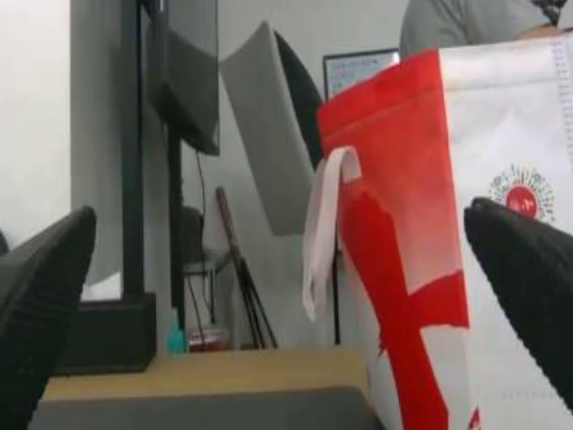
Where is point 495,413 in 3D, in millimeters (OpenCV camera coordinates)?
(142, 101, 335)

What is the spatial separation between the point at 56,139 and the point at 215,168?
205.8cm

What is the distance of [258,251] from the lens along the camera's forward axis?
2939mm

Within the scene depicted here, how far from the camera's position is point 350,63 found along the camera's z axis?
2.81m

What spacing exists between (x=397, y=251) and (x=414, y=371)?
0.07 m

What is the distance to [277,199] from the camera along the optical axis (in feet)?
6.95

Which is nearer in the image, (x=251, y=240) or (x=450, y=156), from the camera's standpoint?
(x=450, y=156)

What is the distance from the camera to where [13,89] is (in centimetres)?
89.8

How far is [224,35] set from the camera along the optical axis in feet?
9.93

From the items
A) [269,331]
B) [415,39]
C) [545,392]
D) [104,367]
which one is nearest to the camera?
[545,392]

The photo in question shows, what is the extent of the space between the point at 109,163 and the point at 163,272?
0.45 meters

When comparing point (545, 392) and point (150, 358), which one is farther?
point (150, 358)

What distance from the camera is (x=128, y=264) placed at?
3.364 ft

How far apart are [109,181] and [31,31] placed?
0.32 m

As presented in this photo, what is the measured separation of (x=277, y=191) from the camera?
82.28 inches

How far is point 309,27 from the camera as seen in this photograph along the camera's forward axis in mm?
2958

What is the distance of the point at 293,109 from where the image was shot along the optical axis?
5.977 ft

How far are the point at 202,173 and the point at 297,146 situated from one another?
124.5 centimetres

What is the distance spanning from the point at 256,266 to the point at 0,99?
2.13 m

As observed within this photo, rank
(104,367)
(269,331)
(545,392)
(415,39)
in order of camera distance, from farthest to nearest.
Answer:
(269,331), (415,39), (104,367), (545,392)

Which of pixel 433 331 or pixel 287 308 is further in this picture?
pixel 287 308

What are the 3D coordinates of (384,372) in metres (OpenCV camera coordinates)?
(0.075, 0.092, 0.375)

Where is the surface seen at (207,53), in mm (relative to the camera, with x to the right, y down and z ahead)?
(-261, -398, 1462)
